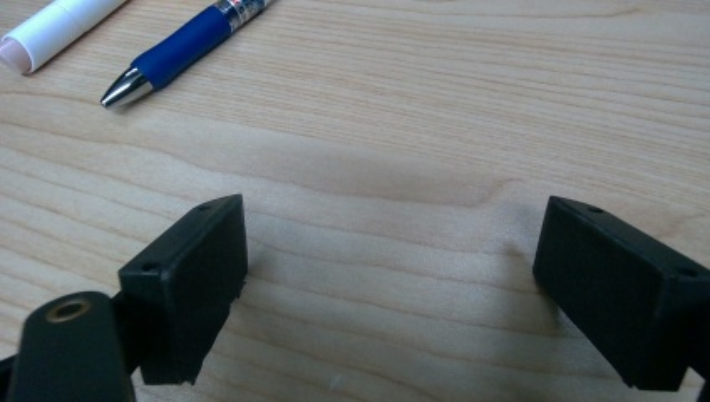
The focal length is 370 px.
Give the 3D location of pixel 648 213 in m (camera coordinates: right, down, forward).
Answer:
(0.090, 0.004, 0.110)

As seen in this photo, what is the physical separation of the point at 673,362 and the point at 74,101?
0.596 feet

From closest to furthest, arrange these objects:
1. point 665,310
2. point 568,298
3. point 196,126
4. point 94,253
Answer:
1. point 665,310
2. point 568,298
3. point 94,253
4. point 196,126

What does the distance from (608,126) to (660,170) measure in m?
0.021

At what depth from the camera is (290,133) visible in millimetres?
124

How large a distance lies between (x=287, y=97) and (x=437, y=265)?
78mm

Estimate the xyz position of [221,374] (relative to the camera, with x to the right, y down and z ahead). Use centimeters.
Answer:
(-3.3, 4.4, 9.1)

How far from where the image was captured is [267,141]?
0.402 ft

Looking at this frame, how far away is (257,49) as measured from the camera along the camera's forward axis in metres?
0.143

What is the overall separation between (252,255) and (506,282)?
7.2 centimetres

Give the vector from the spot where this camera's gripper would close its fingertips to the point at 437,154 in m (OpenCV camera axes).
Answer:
(0.019, -0.022, 0.007)

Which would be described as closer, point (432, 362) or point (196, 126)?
point (432, 362)

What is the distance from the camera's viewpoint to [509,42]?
5.65 inches

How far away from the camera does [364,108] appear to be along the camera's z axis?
0.129 m

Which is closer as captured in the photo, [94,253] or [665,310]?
[665,310]

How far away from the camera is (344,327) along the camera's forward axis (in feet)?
0.315

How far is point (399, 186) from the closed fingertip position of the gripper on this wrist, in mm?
12

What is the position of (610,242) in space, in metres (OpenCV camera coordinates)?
(0.048, 0.008, 0.068)

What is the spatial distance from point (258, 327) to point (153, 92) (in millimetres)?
94

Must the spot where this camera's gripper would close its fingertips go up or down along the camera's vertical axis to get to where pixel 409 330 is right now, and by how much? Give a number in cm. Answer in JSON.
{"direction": "down", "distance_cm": 2.8}

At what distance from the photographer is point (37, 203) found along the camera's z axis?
11.2cm

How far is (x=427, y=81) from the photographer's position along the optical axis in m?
0.135

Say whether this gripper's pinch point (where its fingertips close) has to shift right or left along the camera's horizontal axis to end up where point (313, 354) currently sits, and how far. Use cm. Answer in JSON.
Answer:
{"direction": "left", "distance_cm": 1.9}

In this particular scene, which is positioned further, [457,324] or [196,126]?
[196,126]

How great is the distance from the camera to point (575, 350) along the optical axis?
9.3 centimetres

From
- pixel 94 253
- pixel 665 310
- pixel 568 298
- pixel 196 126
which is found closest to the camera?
pixel 665 310

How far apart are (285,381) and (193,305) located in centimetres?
3.7
